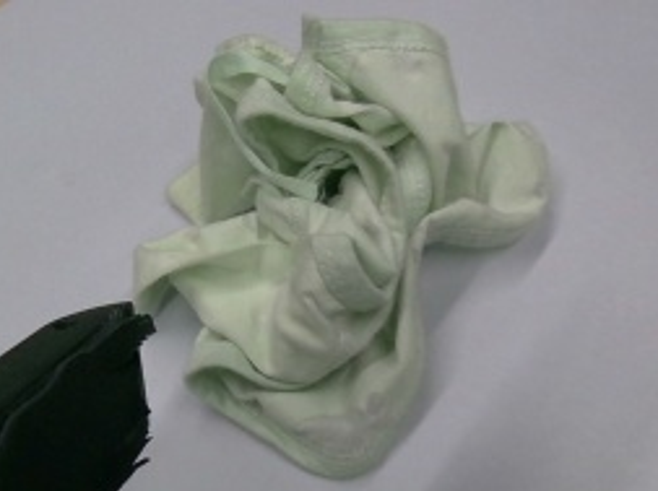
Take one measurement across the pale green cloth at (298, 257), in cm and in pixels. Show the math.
Physical size ≈ 13.2 cm
Edge pixels: (209, 400), (439, 36)
Apparent size = sqrt((439 - 209)^2 + (400 - 36)^2) = 431 px
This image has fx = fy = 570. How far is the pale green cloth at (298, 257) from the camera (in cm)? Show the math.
Distance = focal length * physical size / apparent size = 570 * 13.2 / 431 = 17.5 cm
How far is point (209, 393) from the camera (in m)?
0.174
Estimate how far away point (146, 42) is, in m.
0.275
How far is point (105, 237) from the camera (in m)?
0.219
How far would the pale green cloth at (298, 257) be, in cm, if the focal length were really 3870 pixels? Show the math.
Distance = focal length * physical size / apparent size = 3870 * 13.2 / 431 = 118.5 cm
